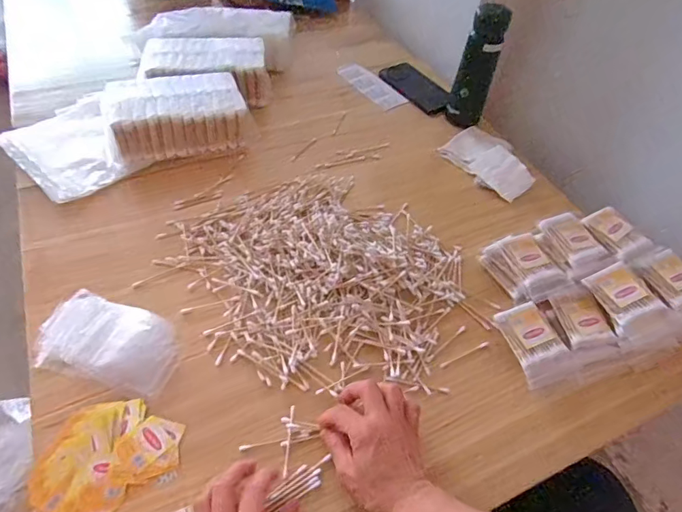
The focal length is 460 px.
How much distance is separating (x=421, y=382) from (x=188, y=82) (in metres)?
0.568

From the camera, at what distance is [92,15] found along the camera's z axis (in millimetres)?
1008

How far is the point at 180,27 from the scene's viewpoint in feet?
2.661

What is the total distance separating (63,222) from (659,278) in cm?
74.1

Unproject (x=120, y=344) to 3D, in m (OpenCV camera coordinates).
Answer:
(-0.234, 0.094, 0.484)

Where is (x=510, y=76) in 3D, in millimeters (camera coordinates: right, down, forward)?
(290, -307, 781)

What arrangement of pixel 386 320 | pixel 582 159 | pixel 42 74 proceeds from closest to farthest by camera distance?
1. pixel 386 320
2. pixel 582 159
3. pixel 42 74

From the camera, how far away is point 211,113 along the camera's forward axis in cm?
67.2

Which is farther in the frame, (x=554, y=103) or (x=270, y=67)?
(x=270, y=67)

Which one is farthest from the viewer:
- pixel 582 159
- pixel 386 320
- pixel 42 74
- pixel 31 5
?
pixel 31 5

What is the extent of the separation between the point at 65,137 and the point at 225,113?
0.255 metres

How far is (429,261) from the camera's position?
58.9 cm

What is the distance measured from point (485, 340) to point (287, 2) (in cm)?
84.1

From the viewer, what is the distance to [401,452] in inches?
15.95

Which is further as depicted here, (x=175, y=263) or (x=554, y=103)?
(x=554, y=103)

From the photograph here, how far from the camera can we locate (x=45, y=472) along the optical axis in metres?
0.402

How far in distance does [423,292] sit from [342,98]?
0.441m

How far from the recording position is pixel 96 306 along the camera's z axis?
509 millimetres

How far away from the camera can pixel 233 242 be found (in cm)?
58.9

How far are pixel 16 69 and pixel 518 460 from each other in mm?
1038

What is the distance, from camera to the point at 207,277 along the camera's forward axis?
56.0cm

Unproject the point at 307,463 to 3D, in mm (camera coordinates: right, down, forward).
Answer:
(-31, 197, 435)

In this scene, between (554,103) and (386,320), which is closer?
(386,320)
